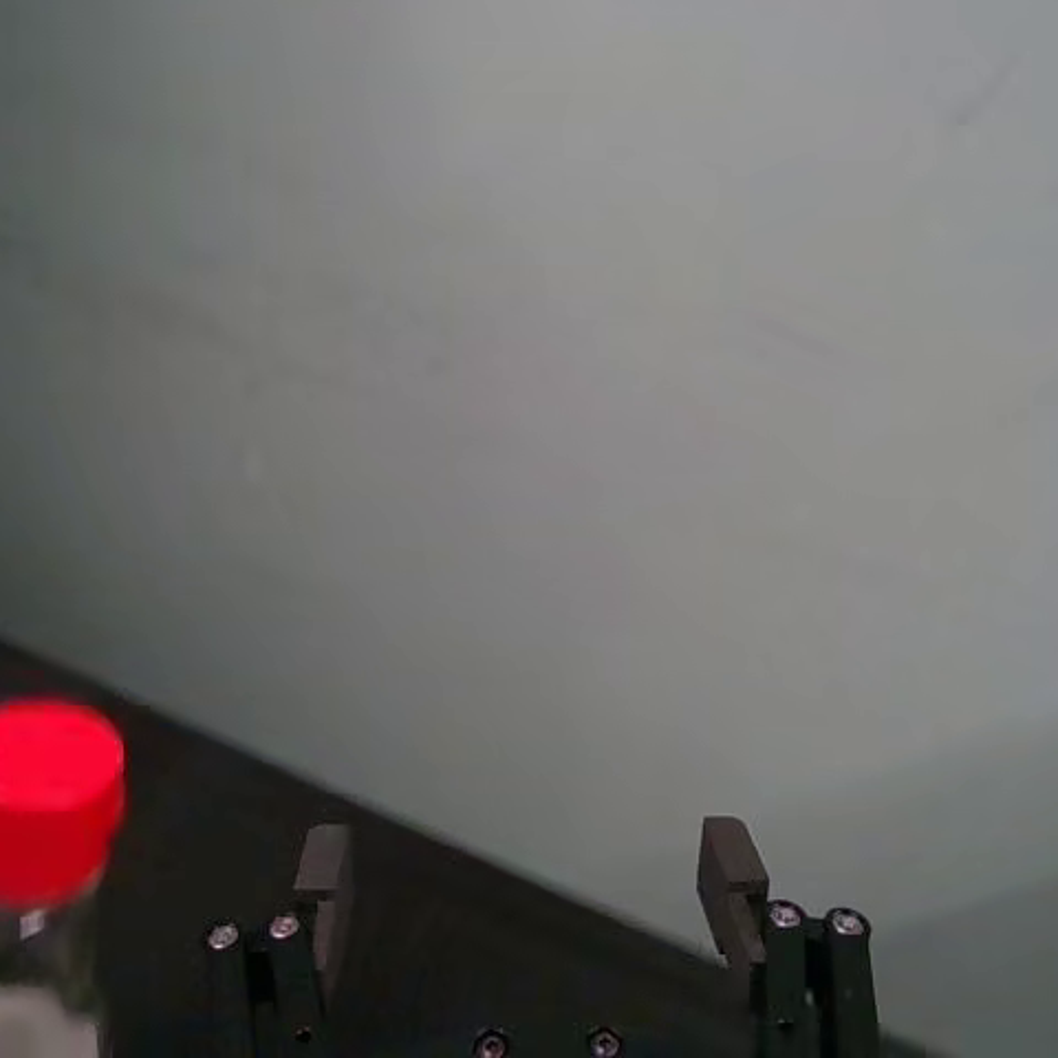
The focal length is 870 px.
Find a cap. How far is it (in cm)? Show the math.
Location: (34, 776)
Edge pixels: (28, 699), (28, 907)
Apparent span = 907 − 699 = 208 px
True span ≈ 3.7 cm
Distance from the camera = focal length × true span / apparent span = 870 × 3.7 / 208 = 15.5 cm
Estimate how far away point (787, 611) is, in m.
0.66
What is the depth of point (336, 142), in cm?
66.9
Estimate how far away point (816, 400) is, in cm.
62.3
